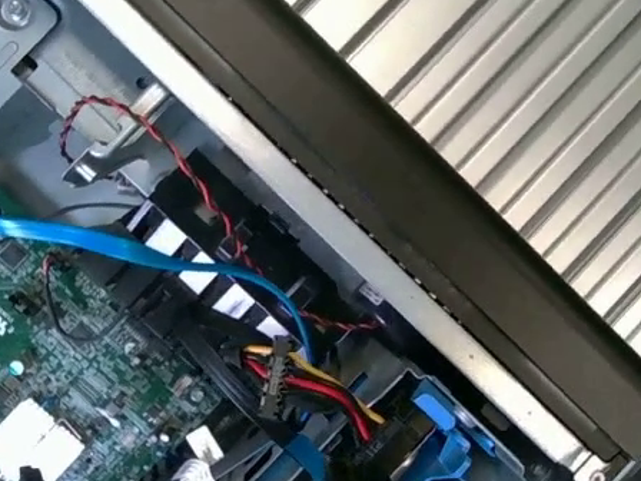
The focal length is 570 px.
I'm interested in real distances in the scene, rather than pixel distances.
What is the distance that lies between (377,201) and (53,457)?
254mm

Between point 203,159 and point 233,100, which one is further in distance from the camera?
point 203,159

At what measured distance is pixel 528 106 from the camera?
1.201 ft

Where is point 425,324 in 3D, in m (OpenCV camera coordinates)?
(0.034, 0.027, 0.183)

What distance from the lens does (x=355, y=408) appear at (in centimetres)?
17.8

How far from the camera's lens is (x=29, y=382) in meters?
0.32

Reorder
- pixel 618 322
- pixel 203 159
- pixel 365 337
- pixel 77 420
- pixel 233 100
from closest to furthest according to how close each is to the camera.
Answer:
pixel 233 100, pixel 203 159, pixel 365 337, pixel 77 420, pixel 618 322

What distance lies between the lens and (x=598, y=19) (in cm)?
37.1

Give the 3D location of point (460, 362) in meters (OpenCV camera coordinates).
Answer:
(0.046, 0.040, 0.183)

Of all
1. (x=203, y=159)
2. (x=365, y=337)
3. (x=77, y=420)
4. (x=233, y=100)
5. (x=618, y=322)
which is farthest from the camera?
(x=618, y=322)

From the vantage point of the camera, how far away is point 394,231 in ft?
0.60

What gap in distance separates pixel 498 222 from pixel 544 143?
0.666ft

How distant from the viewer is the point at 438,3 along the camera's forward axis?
0.36 m

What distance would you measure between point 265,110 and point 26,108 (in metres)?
0.14

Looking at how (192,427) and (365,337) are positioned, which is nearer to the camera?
(365,337)

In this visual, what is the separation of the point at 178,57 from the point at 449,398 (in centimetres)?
14.6

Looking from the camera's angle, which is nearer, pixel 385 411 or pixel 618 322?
pixel 385 411

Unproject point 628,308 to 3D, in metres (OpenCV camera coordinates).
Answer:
(0.203, 0.045, 0.370)

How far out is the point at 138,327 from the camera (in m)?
0.32

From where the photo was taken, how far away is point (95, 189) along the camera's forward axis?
318 mm

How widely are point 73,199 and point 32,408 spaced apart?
12.1cm

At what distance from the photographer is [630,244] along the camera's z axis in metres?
0.37

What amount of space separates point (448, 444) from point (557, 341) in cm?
6.3
